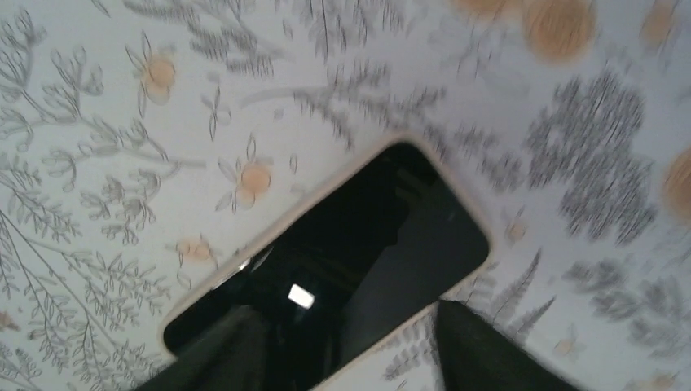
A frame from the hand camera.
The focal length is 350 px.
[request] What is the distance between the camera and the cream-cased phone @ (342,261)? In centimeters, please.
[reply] 15.9
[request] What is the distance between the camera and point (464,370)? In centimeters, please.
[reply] 7.9
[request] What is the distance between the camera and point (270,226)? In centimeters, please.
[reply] 16.1
